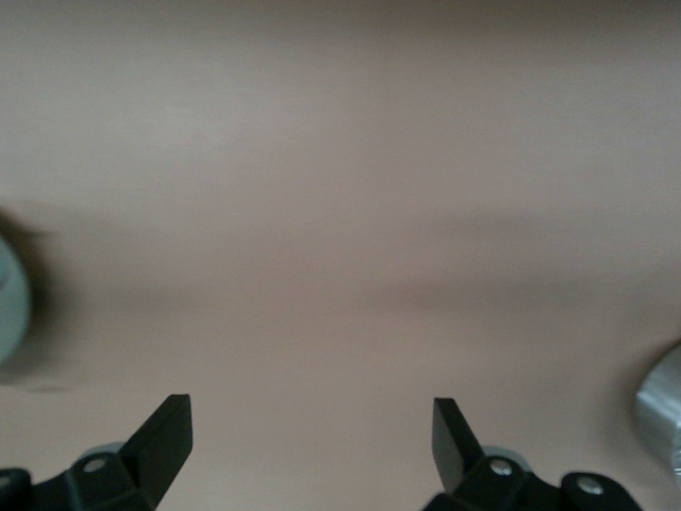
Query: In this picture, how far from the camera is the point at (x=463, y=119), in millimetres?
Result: 488 mm
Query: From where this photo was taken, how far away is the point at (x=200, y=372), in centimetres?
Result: 57.9 cm
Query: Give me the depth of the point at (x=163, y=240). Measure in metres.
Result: 0.536 m
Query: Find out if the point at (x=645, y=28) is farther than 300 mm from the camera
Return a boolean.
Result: True
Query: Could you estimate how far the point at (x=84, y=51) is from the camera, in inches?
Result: 19.1 in
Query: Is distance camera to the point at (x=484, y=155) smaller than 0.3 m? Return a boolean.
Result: False
